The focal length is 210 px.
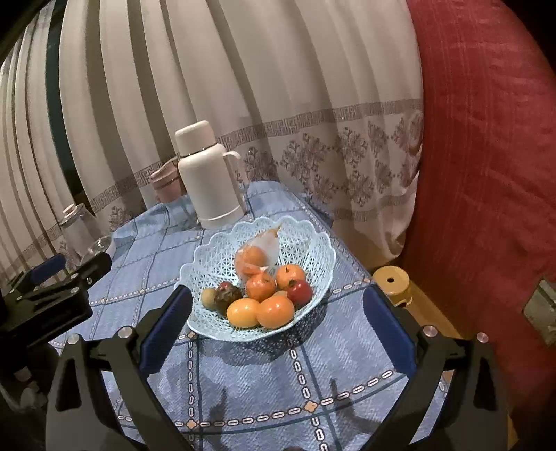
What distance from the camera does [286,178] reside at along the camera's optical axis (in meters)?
0.698

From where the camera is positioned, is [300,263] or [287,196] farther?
[287,196]

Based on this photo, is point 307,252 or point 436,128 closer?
point 307,252

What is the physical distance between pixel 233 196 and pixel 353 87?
1.819 ft

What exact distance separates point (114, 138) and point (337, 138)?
0.779m

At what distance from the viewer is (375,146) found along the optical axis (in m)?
0.717

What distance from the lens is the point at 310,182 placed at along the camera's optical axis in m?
0.674

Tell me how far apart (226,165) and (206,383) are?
413mm

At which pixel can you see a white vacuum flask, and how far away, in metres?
(205,173), 0.431 metres

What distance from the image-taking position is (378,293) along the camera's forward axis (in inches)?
3.70

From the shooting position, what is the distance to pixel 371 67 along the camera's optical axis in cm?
56.4

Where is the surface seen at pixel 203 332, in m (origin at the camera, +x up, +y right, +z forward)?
(-0.111, -0.075, 0.195)

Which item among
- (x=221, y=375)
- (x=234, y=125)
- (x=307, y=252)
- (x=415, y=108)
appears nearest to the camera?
(x=221, y=375)

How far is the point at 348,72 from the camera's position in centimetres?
55.5

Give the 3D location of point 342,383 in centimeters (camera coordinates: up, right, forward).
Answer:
(-15.0, 6.5, 15.8)

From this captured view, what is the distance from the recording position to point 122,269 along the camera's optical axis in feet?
1.415

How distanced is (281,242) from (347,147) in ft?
1.675

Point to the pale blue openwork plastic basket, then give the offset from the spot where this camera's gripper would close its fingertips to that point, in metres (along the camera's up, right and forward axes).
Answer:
(309,243), offset (0.014, 0.048, 0.177)

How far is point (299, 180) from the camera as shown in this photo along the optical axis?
678 mm
